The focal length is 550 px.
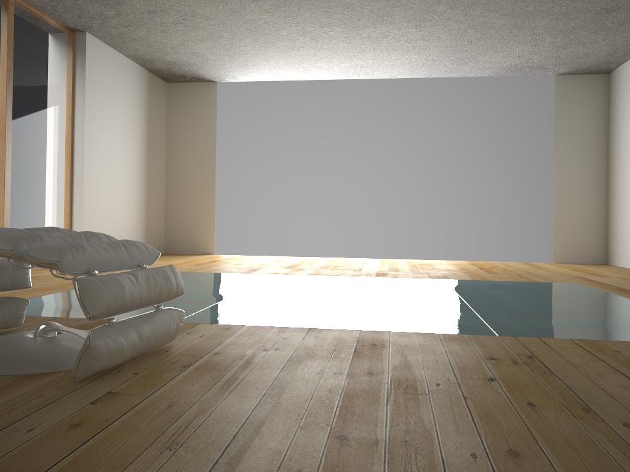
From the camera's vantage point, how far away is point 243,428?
4.04 feet

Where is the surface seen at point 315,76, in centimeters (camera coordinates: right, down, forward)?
(0, -193, 735)

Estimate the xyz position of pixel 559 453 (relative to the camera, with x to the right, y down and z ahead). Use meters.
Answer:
(0.50, 0.48, 1.12)

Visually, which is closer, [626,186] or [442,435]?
[442,435]

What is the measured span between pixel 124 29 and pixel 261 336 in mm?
4557

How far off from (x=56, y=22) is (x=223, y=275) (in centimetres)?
309

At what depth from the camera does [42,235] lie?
68.9 inches

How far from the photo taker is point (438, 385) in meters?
1.59

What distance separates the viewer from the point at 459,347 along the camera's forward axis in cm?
209

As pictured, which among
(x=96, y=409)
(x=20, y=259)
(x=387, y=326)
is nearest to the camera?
(x=96, y=409)

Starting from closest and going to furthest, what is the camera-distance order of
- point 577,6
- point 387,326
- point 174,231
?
point 387,326 → point 577,6 → point 174,231

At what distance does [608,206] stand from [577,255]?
0.74 metres

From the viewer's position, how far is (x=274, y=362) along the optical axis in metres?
1.81

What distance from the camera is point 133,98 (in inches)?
268

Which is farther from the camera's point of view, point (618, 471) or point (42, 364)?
point (42, 364)

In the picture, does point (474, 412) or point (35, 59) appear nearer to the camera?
point (474, 412)

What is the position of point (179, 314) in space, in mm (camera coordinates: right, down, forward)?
(-502, 355, 2028)

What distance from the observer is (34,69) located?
202 inches

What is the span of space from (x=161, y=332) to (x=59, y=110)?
4.48 m

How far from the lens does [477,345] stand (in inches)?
84.0

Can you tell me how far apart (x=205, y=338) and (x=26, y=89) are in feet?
13.1

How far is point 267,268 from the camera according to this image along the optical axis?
217 inches

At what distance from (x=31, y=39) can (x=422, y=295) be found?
14.0 ft
